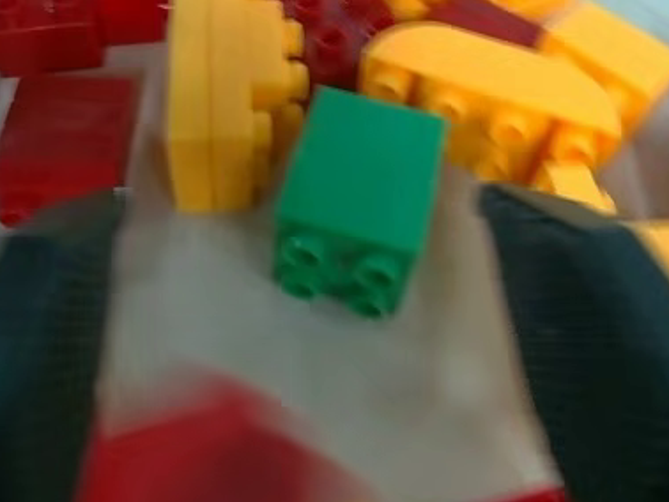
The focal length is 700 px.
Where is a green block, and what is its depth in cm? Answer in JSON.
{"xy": [354, 205], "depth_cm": 14.3}
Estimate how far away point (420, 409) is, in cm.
14.2
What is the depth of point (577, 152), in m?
0.161
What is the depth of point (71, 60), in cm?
20.3
